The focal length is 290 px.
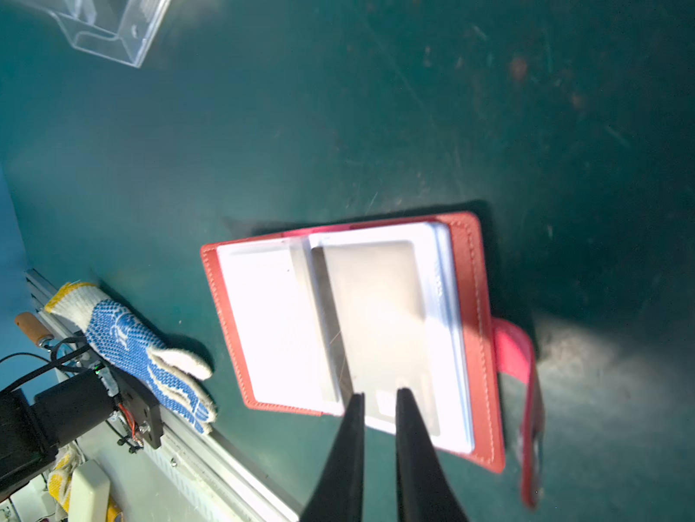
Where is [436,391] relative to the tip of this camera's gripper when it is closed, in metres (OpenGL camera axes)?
(0.027, -0.005, -0.030)

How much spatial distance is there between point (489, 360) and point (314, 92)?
127 mm

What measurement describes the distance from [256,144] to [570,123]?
138mm

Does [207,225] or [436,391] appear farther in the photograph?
[207,225]

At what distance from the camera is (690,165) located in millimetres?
71

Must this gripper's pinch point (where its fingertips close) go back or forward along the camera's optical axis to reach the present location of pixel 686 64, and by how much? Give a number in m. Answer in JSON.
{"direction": "back", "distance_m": 0.029}

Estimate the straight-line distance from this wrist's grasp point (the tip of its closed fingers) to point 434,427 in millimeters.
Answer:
51

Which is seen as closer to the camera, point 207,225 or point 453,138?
point 453,138

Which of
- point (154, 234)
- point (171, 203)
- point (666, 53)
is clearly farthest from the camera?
point (154, 234)

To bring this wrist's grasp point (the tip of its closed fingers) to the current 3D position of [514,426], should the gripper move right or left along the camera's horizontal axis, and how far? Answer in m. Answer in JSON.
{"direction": "right", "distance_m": 0.058}

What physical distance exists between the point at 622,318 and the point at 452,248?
0.185 feet

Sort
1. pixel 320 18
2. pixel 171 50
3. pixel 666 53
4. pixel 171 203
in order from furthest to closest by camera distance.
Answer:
pixel 171 203
pixel 171 50
pixel 320 18
pixel 666 53

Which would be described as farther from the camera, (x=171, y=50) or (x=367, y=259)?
(x=171, y=50)

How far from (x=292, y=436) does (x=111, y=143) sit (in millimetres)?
255

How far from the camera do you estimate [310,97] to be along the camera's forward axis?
0.428 ft

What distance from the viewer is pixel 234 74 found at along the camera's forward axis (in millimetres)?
152

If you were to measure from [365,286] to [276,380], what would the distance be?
9.3cm

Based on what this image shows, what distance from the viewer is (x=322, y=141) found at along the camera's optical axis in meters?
0.133

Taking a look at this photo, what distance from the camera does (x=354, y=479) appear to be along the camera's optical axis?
0.067 metres

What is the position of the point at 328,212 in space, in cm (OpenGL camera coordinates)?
(-0.9, 2.2, -14.2)

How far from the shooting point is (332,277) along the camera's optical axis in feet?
0.462

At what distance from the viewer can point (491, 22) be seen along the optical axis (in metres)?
0.087

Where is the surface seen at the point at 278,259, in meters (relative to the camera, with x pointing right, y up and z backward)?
(-0.035, 0.001, -0.156)

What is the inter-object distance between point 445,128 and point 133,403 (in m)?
0.434

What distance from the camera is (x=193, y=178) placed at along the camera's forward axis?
0.195 metres

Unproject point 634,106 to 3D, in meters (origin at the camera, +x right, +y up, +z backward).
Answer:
(0.079, 0.040, -0.074)

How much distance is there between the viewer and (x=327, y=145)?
13.2 centimetres
